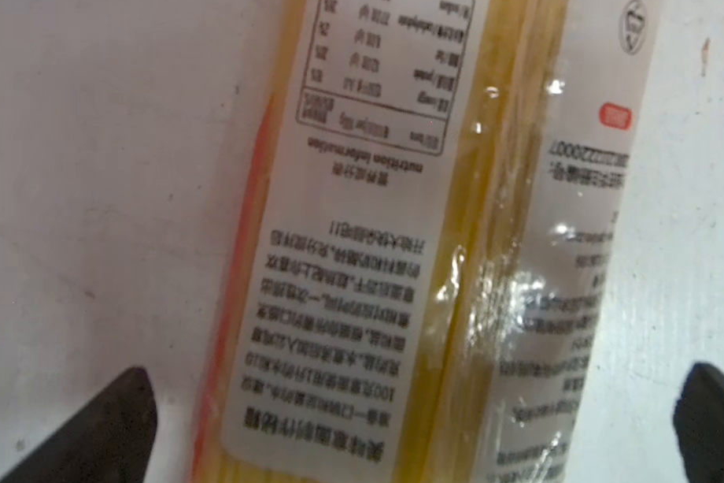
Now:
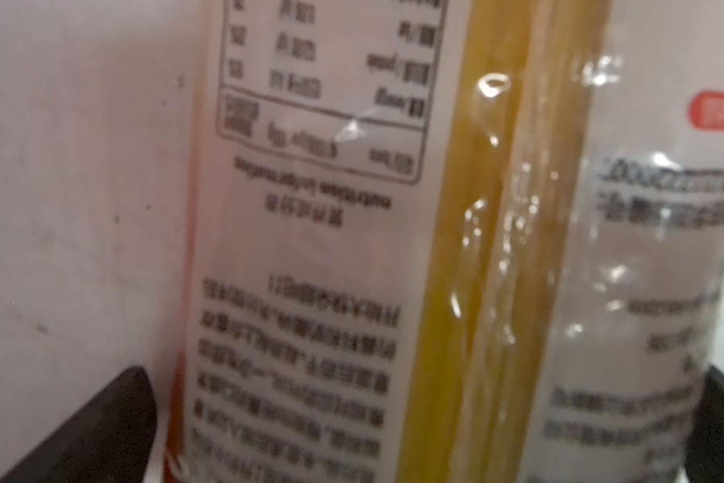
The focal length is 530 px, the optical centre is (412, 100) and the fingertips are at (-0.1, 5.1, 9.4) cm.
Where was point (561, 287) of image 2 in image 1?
[527, 224]
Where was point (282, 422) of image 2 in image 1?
[331, 333]
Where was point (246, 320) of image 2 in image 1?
[306, 259]
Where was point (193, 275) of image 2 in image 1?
[260, 231]
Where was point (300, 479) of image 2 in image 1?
[342, 375]
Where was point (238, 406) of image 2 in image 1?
[294, 326]
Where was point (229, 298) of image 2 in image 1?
[292, 244]
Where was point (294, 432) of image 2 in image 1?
[341, 338]
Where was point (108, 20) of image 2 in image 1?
[184, 38]
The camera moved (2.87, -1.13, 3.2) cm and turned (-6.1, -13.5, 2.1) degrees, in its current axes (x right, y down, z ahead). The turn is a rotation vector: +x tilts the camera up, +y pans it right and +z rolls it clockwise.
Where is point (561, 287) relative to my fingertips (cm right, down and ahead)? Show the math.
Same point in image 1: (527, 224)
Lens distortion: small
Corrected for the turn = (527, 224) rotated by (6.1, 13.5, -2.1) degrees = (668, 166)
Shift in y = 166 − 287 = -121 px
Pixels from centre = 166 − 100 = 66 px
Depth = (focal length × move down − pixels from centre × move ahead) ÷ shift = (530 × (-1.13) − 66 × 3.2) ÷ (-121) = (-598.9 − 211.2) ÷ (-121) = -810.1 ÷ (-121) = 6.7 cm
Right of the camera ≈ 1.9 cm
Down from the camera ≈ 2.2 cm
Offset = (right, down, depth) − fingertips = (1.9, 2.2, 6.7) − (-0.1, 5.1, 9.4) = (2.0, -2.9, -2.7) cm
Between the fingers? no
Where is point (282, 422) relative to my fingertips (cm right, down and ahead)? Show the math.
Same point in image 1: (331, 333)
Lens distortion: small
Corrected for the turn = (331, 333) rotated by (6.1, 13.5, -2.1) degrees = (465, 268)
Shift in x = 465 − 282 = 183 px
Pixels from centre = 465 − 412 = 53 px
Depth = (focal length × move right − pixels from centre × move ahead) ÷ shift = (530 × 2.87 − 53 × 3.2) ÷ 183 = (1521.1 − 169.6) ÷ 183 = 1351.5 ÷ 183 = 7.4 cm
Right of the camera ≈ -1.8 cm
Down from the camera ≈ 4.2 cm
Offset = (right, down, depth) − fingertips = (-1.8, 4.2, 7.4) − (-0.1, 5.1, 9.4) = (-1.7, -0.9, -2.0) cm
Between the fingers? maybe
